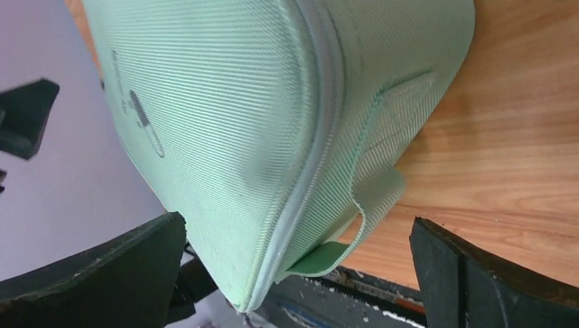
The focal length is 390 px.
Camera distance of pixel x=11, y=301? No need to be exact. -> Its depth is about 7 cm.
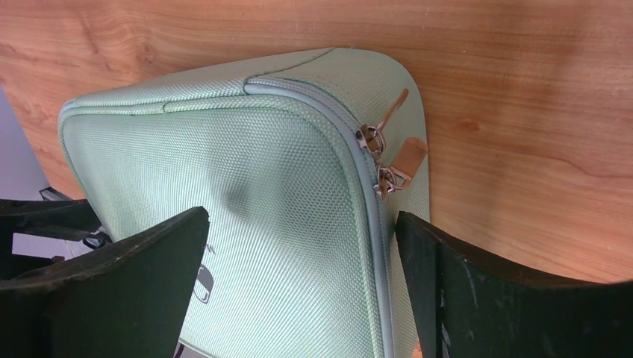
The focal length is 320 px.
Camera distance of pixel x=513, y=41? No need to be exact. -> Its depth is about 15 cm.
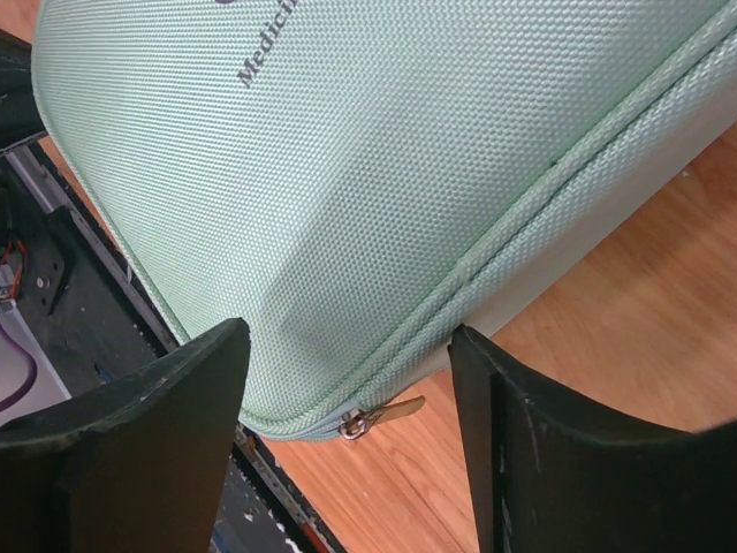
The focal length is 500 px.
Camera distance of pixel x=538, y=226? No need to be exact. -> Its depth is about 12 cm.
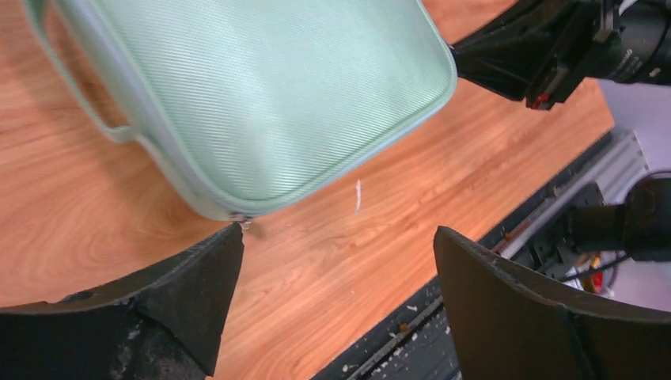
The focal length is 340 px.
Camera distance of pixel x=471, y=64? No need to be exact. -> Its depth is about 28 cm.
